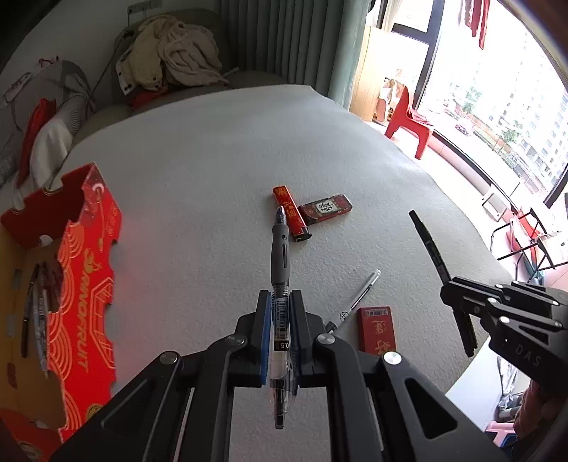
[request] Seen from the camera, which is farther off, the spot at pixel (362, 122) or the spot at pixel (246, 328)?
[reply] The spot at pixel (362, 122) is more distant.
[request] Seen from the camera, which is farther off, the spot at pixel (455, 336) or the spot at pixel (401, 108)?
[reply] The spot at pixel (401, 108) is more distant.
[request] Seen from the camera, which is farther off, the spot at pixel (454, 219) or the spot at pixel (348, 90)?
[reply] The spot at pixel (348, 90) is more distant.
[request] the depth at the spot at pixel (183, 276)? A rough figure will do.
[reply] Close to 19 centimeters.
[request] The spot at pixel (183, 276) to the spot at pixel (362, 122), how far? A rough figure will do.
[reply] My estimate is 49 centimeters.
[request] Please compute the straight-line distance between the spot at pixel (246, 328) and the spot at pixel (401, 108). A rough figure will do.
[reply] It comes to 191 centimeters.
